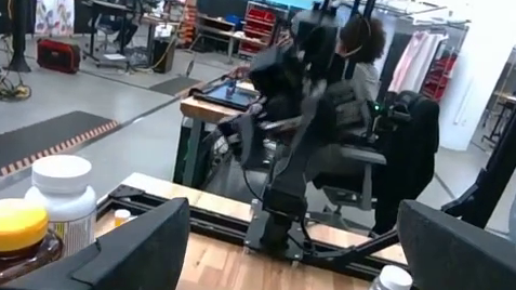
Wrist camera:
What is the fingertip distance to the white cap at <58, 170>? 12.3 inches
